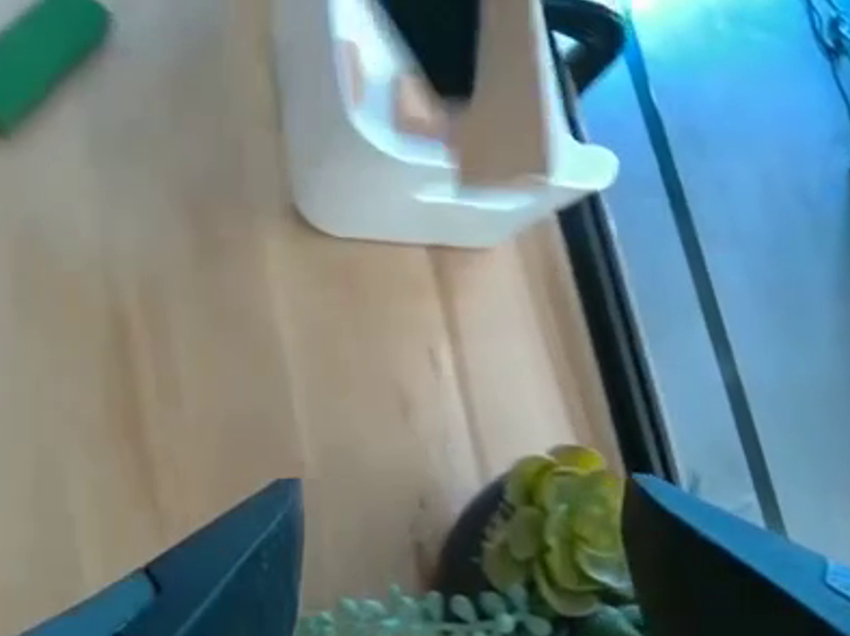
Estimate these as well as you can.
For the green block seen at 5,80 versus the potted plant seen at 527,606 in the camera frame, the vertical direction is up.
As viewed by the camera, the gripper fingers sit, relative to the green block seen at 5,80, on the right.
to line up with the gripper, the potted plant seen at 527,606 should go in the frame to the left.
